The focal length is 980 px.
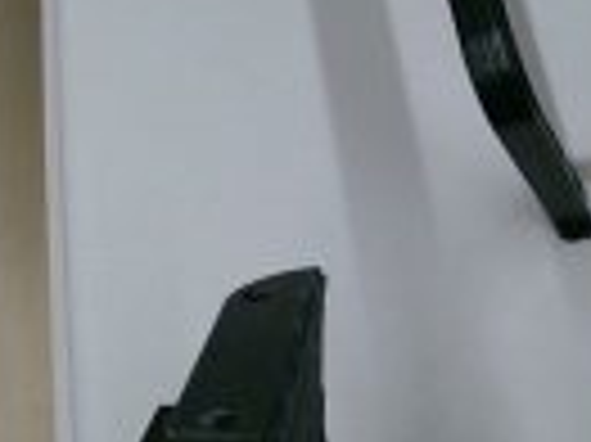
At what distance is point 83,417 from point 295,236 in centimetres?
4.5

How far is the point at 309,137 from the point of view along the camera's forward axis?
0.173 m

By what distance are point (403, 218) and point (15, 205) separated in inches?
8.08

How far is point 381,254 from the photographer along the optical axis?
161 millimetres

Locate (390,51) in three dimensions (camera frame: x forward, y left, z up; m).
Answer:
(0.181, -0.018, 0.031)

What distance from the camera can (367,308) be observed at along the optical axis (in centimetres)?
15.7

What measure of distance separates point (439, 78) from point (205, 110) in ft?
0.139

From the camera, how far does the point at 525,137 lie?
0.139 meters

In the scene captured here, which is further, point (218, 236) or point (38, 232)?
point (38, 232)

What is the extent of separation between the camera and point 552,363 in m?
0.151

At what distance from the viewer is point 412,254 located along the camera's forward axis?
0.161 meters

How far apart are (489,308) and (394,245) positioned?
0.019 metres

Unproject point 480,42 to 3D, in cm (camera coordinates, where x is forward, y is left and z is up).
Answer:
(13.5, -2.6, 2.4)

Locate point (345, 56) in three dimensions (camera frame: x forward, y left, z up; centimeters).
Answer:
(18.1, -1.0, 3.0)

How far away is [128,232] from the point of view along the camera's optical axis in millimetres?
165

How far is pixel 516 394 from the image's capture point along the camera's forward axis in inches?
5.86

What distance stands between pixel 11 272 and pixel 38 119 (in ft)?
0.194

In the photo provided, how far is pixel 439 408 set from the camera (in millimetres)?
148

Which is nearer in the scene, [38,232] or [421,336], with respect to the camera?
[421,336]

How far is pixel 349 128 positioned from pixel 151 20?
43 millimetres
